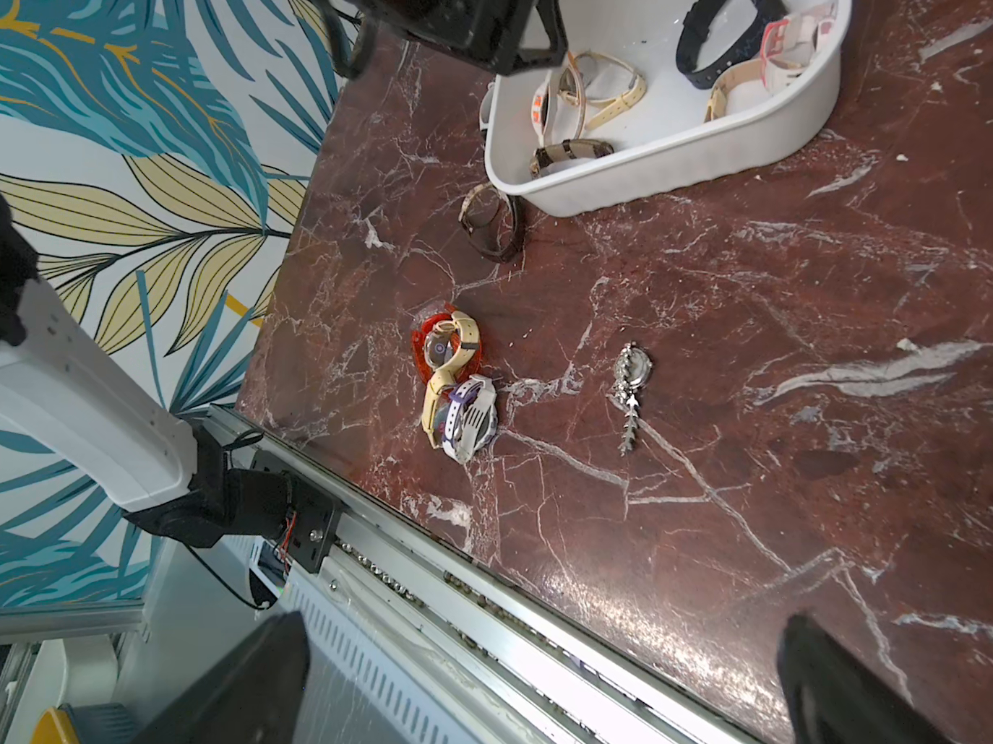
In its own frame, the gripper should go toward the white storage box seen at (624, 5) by 6.9 cm to the right and 15.0 cm up.
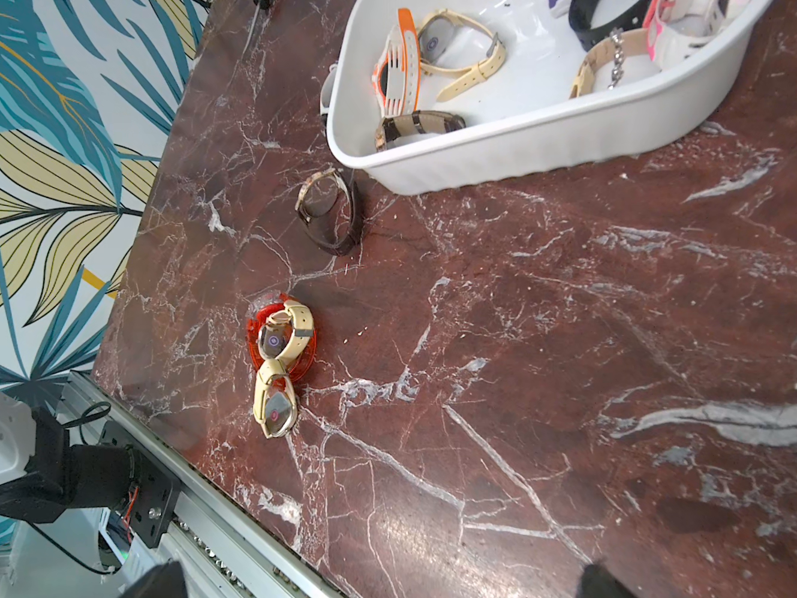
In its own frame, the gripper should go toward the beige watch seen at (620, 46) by 13.8 cm to the right and 13.1 cm up.
